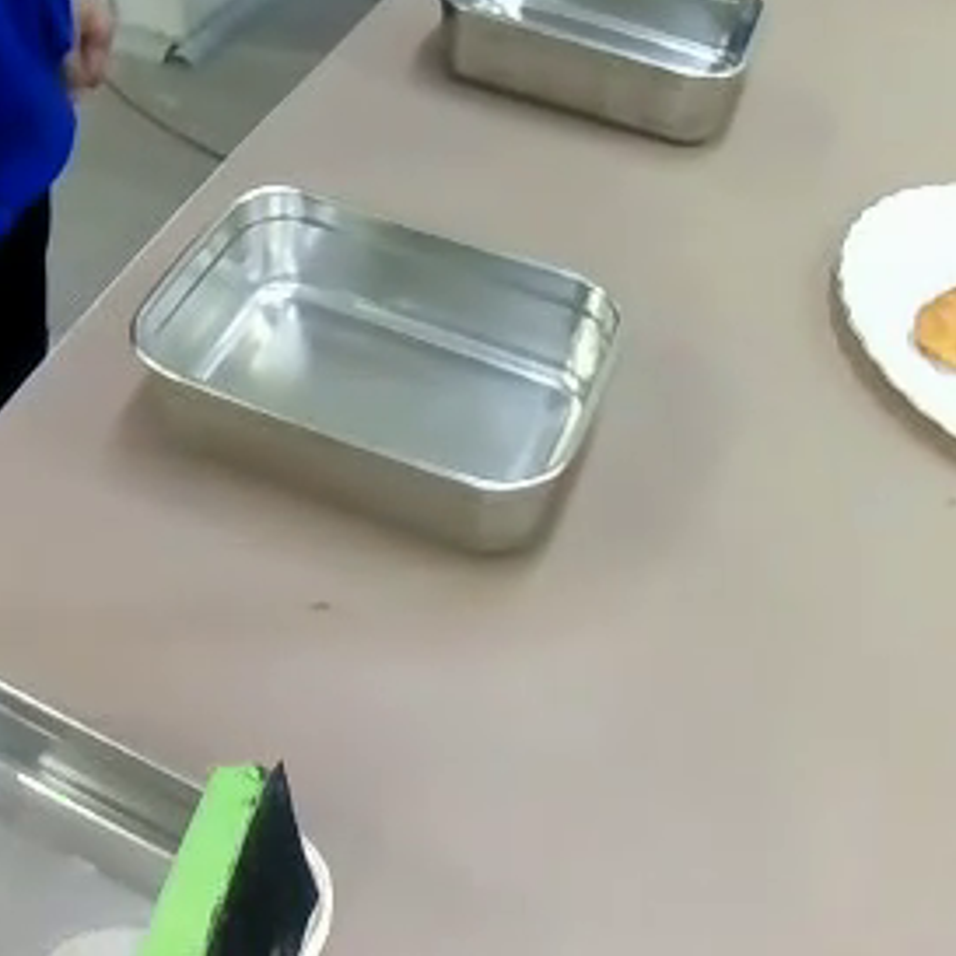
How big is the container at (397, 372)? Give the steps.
Actual size: about 19.2 cm
Edge pixels: (155, 290), (587, 434)
Size in pixels = sqrt((587 - 155)^2 + (434 - 290)^2) = 455 px
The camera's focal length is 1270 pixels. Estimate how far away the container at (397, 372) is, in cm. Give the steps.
Depth = focal length * actual size / size in pixels = 1270 * 19.2 / 455 = 53.6 cm
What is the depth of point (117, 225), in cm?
188.9
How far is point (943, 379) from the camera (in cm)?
59.7
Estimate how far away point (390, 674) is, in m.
0.462
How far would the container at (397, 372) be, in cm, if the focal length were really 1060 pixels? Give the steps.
Depth = focal length * actual size / size in pixels = 1060 * 19.2 / 455 = 44.7 cm
